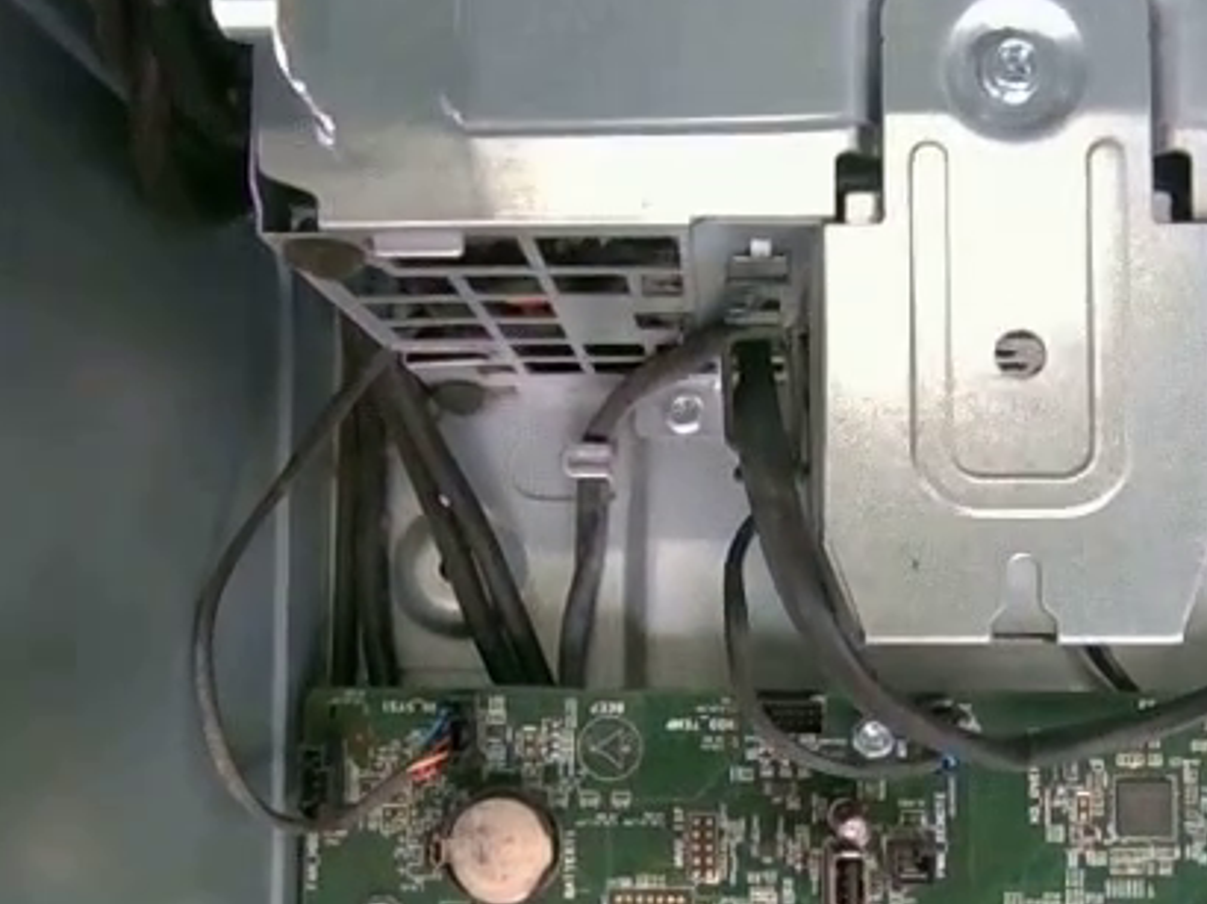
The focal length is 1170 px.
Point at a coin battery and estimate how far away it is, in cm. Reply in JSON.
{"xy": [498, 843], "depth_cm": 21.9}
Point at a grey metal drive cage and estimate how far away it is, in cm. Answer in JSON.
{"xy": [1011, 322], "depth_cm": 14.4}
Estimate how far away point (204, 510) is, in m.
0.19
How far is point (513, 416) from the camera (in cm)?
24.7
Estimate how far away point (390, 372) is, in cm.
22.7
